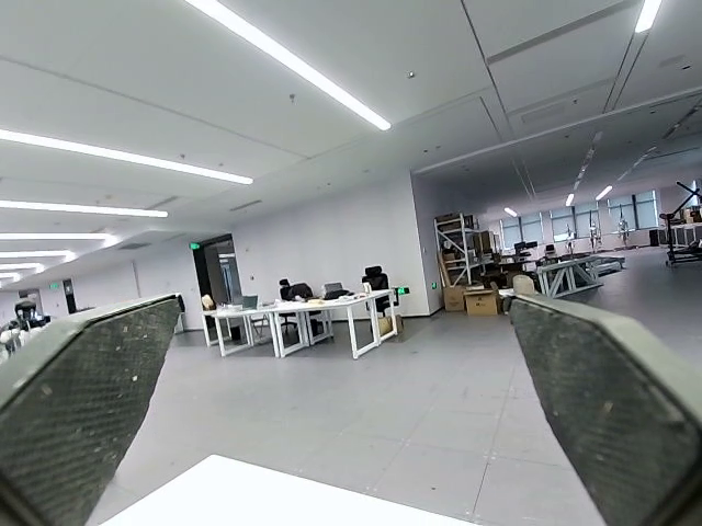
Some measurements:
From the lens, the surface at <23, 455> is about 0.060 metres away.
Depth comparison of the surface at <219, 465> and the surface at <95, 400>: the farther is the surface at <219, 465>.
In camera coordinates, the surface at <99, 375> has a depth of 0.073 metres.
The picture puts the surface at <138, 335> at a depth of 0.082 metres.
